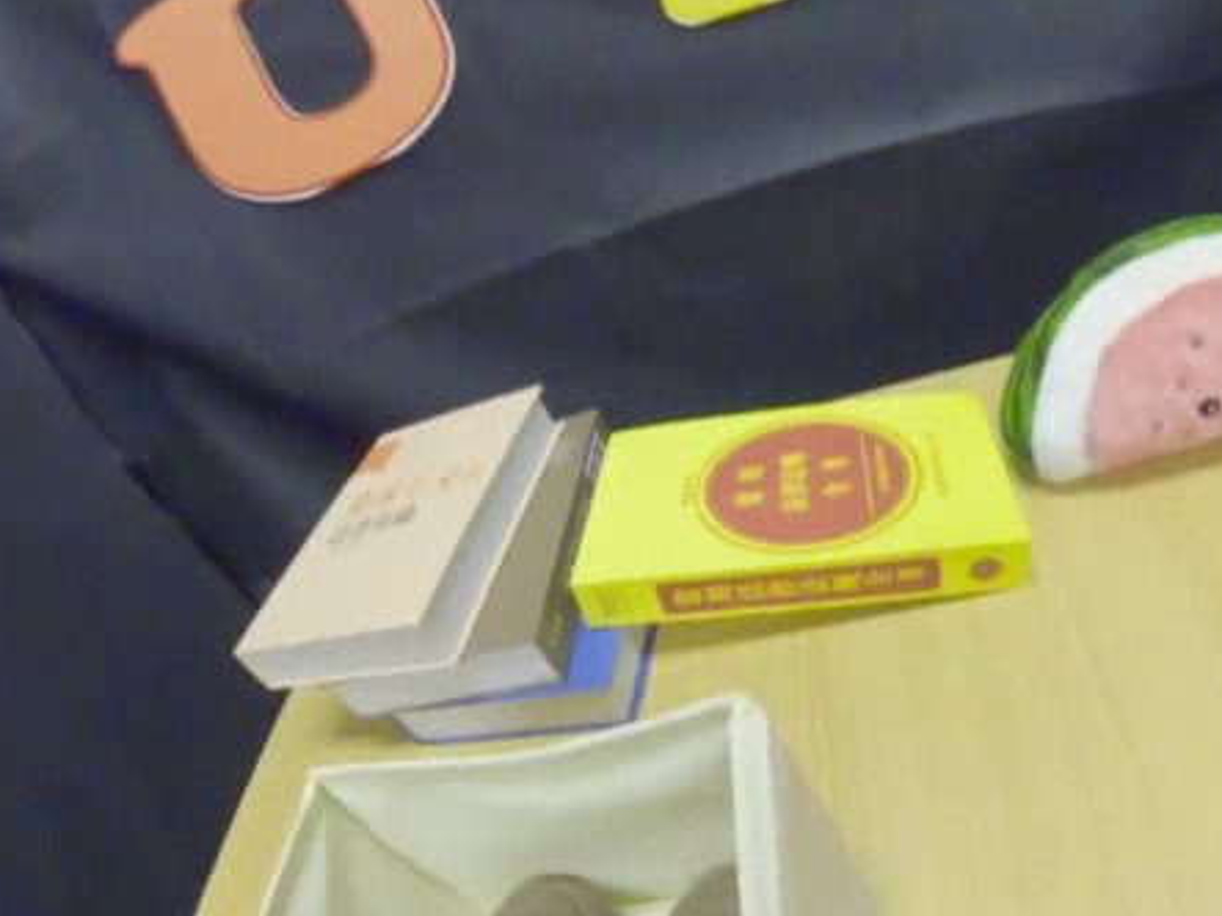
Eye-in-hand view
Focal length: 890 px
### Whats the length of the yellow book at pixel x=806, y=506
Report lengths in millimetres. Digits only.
271

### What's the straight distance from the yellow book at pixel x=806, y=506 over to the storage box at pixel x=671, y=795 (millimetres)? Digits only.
274

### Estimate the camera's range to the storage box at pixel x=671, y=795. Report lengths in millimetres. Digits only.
310

